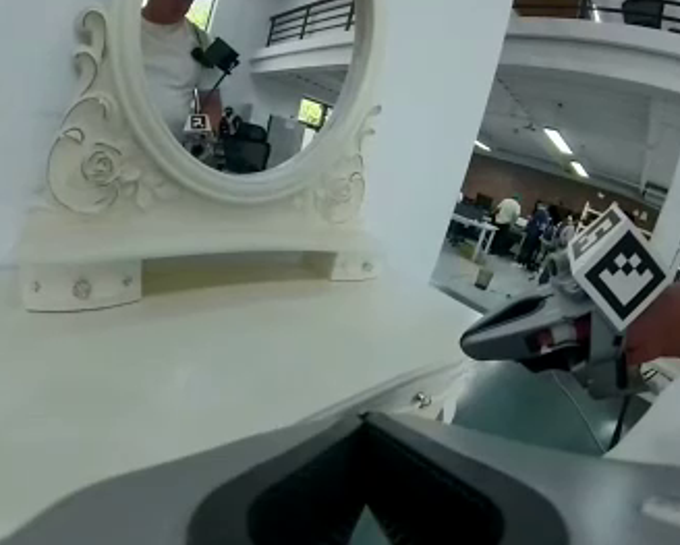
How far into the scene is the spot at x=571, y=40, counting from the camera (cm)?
~211.4 centimeters.
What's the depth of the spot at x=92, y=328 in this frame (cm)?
~35.7 centimeters.
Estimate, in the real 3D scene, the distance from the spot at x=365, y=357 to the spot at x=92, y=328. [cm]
~39.6 centimeters.
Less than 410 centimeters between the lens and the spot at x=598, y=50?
Yes.
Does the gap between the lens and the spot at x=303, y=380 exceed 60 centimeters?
No.
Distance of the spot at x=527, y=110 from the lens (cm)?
~397.9 centimeters.
